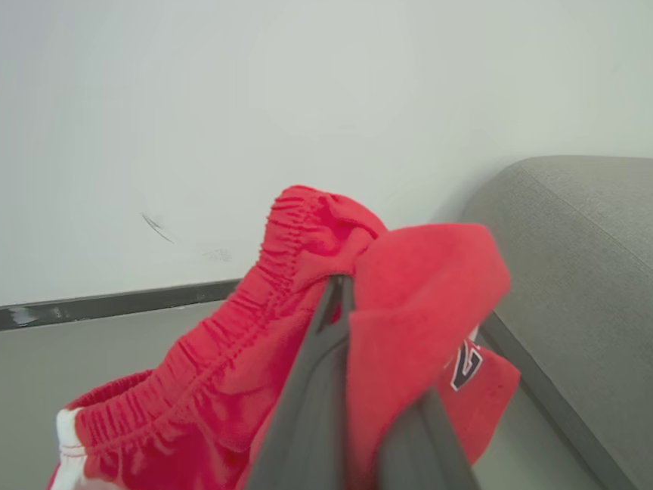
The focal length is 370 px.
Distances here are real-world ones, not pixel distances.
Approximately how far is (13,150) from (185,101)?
0.610ft

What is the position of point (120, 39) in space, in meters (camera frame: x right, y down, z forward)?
(-0.202, -0.201, 0.369)

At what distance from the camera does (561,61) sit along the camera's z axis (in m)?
0.536

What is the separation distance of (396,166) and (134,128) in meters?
0.369

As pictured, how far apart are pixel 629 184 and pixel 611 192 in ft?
0.174

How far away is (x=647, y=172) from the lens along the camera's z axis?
559 mm

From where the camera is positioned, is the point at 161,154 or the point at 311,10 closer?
the point at 311,10

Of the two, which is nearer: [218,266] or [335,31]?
[335,31]

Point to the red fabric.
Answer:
(206, 395)

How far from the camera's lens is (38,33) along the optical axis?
1.136ft

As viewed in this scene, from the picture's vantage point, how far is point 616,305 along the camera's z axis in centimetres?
42.8

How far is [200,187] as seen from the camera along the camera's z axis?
51.5 centimetres

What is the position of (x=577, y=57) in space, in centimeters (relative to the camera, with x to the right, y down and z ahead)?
(40.2, -30.2, 53.7)

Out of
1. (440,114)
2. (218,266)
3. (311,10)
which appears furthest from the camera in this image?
(218,266)

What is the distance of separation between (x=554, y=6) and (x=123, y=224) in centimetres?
66.5

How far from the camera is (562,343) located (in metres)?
0.498

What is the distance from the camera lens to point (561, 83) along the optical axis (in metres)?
0.567

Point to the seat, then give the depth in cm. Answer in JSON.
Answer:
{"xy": [638, 265], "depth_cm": 41.4}

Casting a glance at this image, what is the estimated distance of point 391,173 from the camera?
1.974ft
